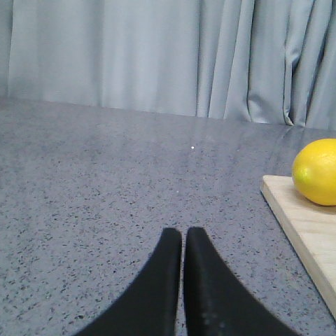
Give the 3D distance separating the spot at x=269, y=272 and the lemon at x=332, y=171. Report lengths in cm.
11.0 cm.
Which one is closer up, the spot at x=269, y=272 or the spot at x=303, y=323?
The spot at x=303, y=323.
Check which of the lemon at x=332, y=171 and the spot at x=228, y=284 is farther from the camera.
The lemon at x=332, y=171.
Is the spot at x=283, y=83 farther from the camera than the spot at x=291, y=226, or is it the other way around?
The spot at x=283, y=83.
